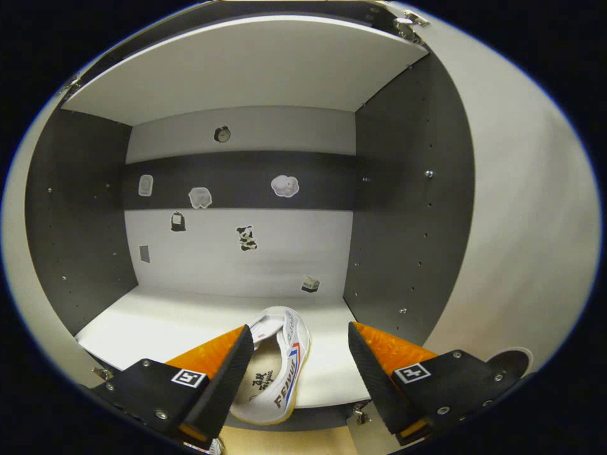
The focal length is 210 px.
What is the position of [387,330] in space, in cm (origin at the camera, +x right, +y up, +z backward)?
(11.2, -15.2, -21.7)

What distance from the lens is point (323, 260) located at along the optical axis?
1.282 ft

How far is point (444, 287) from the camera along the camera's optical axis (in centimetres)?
13.7

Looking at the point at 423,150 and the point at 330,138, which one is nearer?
the point at 423,150

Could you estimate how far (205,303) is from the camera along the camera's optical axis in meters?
0.348

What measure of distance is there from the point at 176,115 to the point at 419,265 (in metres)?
0.489

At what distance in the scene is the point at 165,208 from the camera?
326 millimetres

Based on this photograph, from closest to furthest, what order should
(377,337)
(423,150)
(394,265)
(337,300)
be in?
(377,337) < (423,150) < (394,265) < (337,300)

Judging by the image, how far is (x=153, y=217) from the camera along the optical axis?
32.6 centimetres

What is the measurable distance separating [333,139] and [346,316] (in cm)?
37.5

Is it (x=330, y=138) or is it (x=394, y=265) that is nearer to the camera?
(x=394, y=265)

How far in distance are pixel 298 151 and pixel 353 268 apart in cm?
26.2

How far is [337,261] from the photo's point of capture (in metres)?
0.395

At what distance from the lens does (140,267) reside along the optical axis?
1.129 feet

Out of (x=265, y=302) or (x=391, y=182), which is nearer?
(x=391, y=182)

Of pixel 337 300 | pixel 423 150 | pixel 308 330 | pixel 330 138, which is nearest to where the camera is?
pixel 423 150

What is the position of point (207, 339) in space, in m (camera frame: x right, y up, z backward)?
(-0.149, -0.198, -0.242)

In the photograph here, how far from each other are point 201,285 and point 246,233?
172 millimetres

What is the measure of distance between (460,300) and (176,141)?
0.498 m

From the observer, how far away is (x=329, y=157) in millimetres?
344

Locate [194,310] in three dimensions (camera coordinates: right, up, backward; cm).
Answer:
(-20.9, -18.1, -31.7)

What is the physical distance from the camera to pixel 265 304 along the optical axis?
1.220 ft

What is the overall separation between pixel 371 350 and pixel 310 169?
32.2 centimetres
